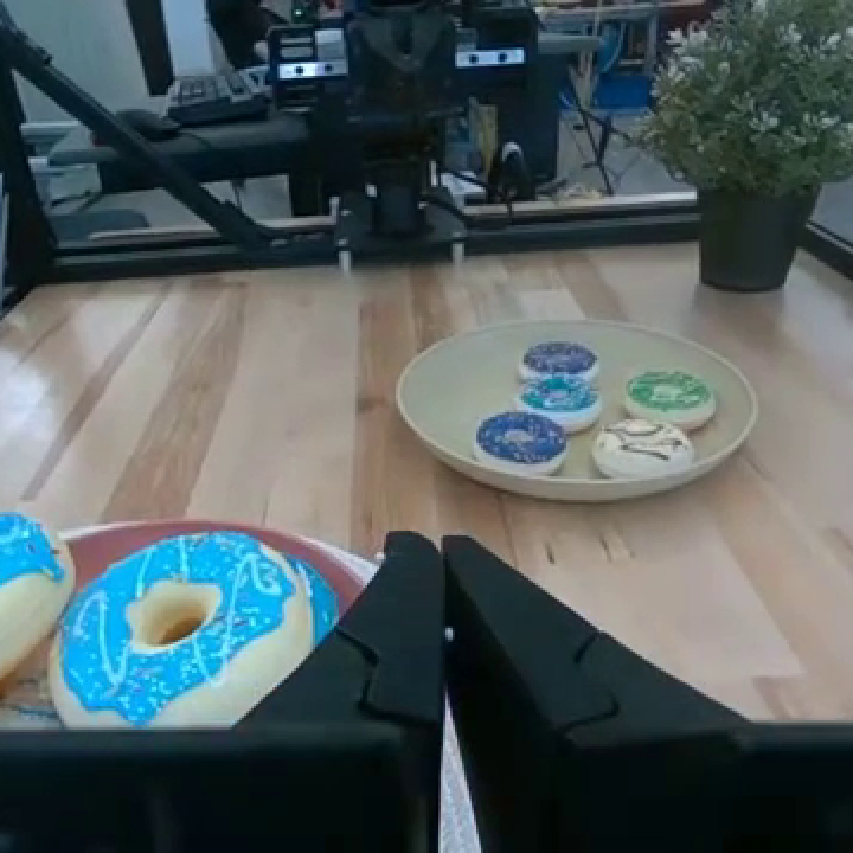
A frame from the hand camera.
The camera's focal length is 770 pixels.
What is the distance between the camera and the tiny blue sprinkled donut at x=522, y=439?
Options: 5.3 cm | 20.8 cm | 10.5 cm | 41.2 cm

41.2 cm

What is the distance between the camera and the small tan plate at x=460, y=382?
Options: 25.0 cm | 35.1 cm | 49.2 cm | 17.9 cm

49.2 cm

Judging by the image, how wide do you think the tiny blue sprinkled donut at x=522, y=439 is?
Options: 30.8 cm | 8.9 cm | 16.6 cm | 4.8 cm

4.8 cm

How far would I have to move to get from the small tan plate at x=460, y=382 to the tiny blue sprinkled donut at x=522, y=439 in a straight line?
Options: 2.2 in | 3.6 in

3.6 in

